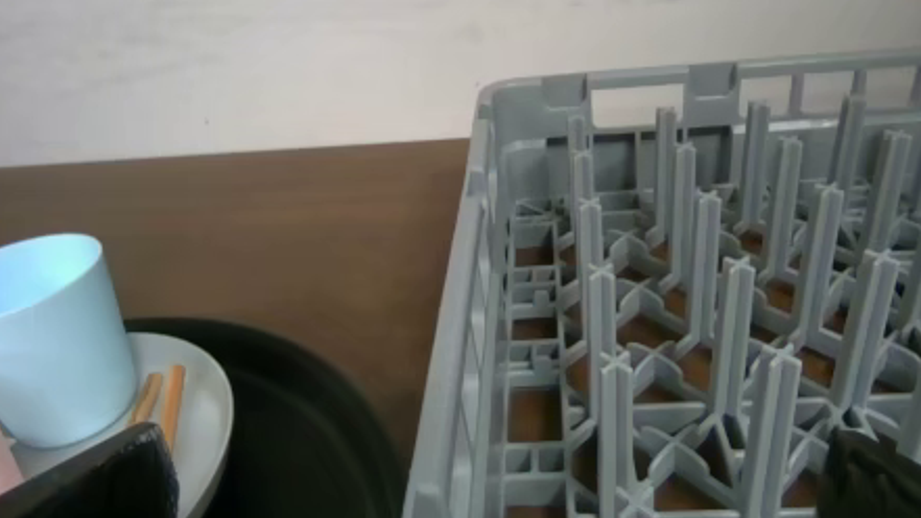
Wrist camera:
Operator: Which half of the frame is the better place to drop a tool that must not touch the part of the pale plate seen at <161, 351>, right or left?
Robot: right
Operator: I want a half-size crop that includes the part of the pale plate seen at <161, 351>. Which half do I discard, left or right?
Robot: right
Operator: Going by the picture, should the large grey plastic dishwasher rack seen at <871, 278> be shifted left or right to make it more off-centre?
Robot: right
